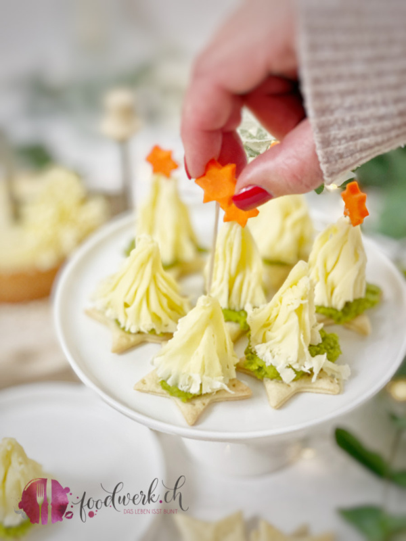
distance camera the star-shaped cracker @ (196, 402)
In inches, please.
12.8 inches

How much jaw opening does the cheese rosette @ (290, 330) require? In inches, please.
1.2 inches

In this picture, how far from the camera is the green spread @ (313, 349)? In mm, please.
341 millimeters

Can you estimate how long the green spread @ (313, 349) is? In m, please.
0.042 meters

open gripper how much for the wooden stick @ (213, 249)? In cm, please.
0.2 centimeters

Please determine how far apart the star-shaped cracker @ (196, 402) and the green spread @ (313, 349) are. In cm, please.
5.8 centimeters

